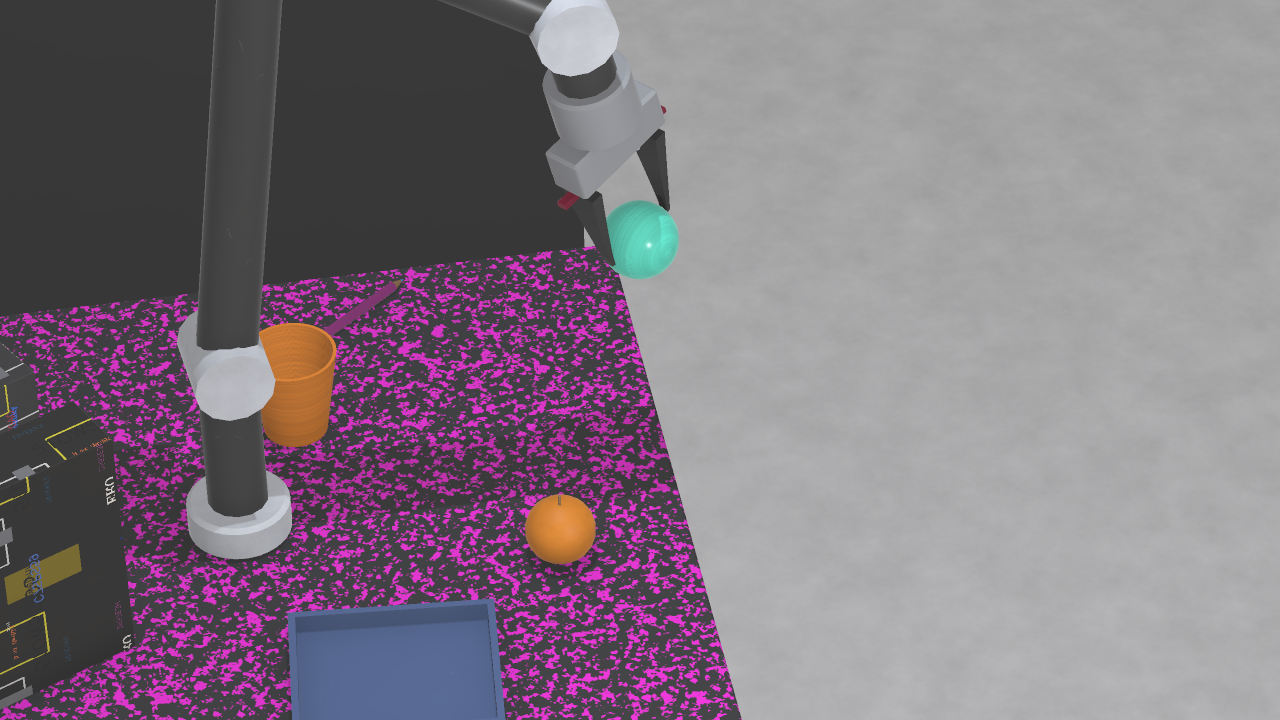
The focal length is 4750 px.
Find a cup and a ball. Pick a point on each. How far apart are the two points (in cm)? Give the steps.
Cup: pixel (298, 383), depth ~ 408.6 cm
Ball: pixel (642, 239), depth ~ 396.0 cm
Gap in the image plane ~ 31.9 cm
Depth gap = 408.6 - 396.0 = 12.6 cm
Straight-line distance = sqrt(gap in the image plane**2 + depth gap**2) = sqrt(31.9**2 + 12.6**2) = 34.3 cm
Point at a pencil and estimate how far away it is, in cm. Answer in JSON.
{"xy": [362, 308], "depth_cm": 428.0}
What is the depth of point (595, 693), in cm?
390.0
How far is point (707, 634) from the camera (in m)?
3.953
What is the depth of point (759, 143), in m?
5.661
